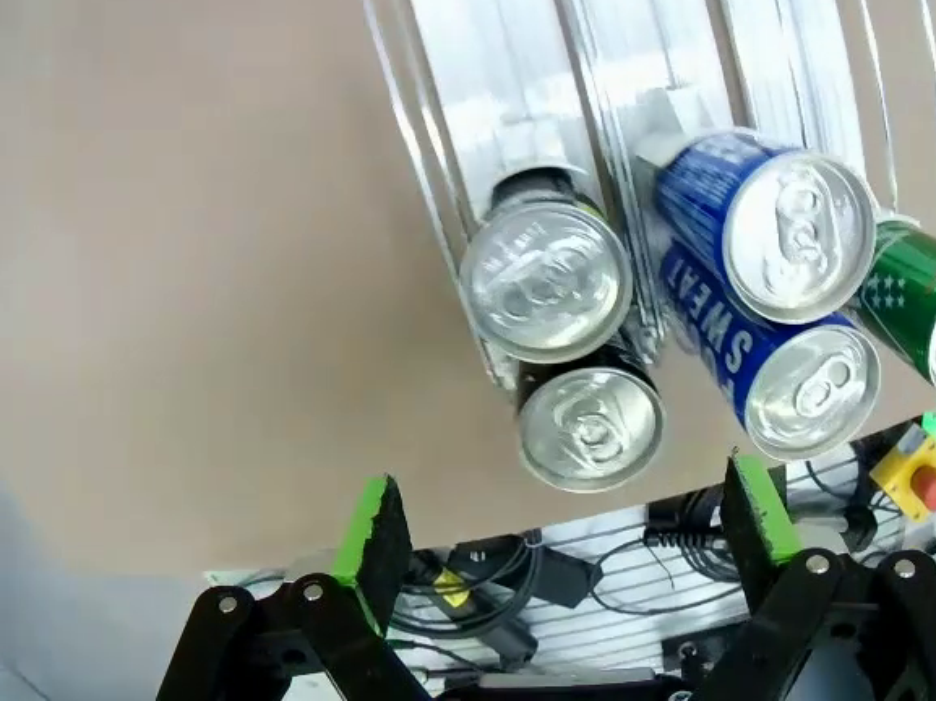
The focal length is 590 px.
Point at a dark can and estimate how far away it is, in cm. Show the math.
Pixel: (589, 409)
Edges: (520, 440), (660, 396)
Apparent span = √((660 − 520)² + (440 − 396)²) = 147 px
Real span ≈ 5.0 cm
Distance = focal length × real span ÷ apparent span = 590 × 5.0 ÷ 147 = 20.1 cm
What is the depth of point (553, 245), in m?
0.177
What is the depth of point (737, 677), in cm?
7.0
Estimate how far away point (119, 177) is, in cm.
28.3
